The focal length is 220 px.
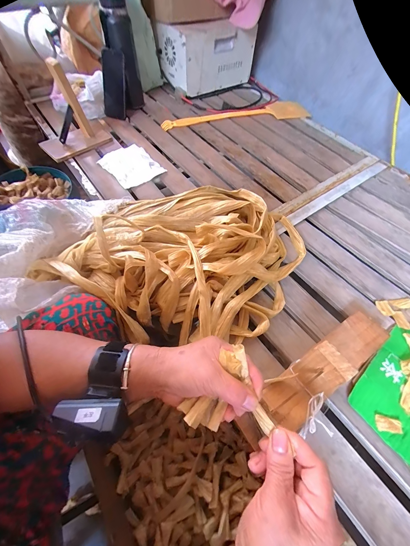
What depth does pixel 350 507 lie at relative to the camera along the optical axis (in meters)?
0.269

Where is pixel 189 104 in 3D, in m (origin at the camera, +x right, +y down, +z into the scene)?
(-0.057, -0.618, 0.822)

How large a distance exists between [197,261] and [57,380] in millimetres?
247

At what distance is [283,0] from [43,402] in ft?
4.106

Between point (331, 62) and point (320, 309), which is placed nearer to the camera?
point (320, 309)

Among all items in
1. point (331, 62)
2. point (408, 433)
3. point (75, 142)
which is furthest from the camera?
point (331, 62)

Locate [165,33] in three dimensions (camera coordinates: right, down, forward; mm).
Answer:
(-134, -804, 752)

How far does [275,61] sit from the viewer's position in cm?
85.8

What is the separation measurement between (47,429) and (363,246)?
2.158 feet

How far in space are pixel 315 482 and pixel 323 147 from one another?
2.691 feet

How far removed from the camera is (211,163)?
64.7cm

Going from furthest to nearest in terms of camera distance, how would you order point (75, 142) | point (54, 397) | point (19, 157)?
1. point (19, 157)
2. point (75, 142)
3. point (54, 397)

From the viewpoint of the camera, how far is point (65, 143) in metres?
0.606

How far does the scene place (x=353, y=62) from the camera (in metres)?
0.686

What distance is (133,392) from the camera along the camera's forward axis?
0.255 m

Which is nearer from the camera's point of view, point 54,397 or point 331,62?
point 54,397

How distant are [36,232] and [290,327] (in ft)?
1.593

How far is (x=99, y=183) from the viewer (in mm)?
572

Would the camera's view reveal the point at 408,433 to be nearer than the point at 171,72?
Yes

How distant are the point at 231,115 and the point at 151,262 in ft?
2.228

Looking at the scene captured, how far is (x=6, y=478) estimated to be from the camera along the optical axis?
28.1 cm

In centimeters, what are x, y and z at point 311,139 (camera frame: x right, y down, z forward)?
(34.5, -43.4, 72.8)

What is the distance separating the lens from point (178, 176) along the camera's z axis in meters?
0.603
